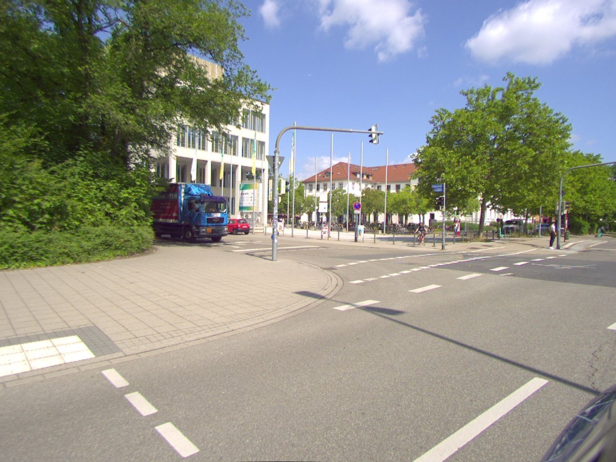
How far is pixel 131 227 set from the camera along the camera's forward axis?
13.8m

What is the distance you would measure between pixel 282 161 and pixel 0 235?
9528 mm

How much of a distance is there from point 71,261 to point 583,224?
7373 cm

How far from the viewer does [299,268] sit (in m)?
12.8

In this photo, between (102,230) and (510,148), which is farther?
(510,148)

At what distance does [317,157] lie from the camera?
5330 cm

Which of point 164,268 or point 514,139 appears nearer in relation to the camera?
point 164,268

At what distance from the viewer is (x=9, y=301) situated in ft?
19.9

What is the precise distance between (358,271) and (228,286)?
5.23m

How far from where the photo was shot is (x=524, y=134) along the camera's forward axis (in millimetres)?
28381

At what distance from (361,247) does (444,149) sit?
412 inches

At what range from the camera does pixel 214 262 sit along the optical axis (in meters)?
12.9

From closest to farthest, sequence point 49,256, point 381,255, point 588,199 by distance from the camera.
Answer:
point 49,256 → point 381,255 → point 588,199

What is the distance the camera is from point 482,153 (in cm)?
2750

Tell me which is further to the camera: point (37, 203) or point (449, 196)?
point (449, 196)

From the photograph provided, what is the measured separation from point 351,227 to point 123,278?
45.4 meters

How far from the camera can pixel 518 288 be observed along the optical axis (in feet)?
31.0

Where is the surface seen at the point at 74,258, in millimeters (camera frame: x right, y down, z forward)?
(-6722, 751, 10564)

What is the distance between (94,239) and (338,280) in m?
7.69

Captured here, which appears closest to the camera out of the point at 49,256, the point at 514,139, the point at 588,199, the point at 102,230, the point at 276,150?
the point at 49,256

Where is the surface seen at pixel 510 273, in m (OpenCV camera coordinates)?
(6.18, 1.25, 12.20)

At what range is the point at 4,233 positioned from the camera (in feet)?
30.5

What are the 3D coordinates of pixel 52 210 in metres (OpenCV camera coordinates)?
(-7.78, -0.61, 11.12)
